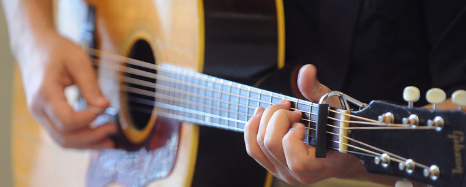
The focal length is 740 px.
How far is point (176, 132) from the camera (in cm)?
80.6
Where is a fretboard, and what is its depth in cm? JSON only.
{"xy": [216, 100], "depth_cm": 74.0}
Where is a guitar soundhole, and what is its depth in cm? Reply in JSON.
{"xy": [138, 87], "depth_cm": 88.6}
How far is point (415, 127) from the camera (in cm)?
56.4
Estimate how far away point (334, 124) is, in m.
0.60
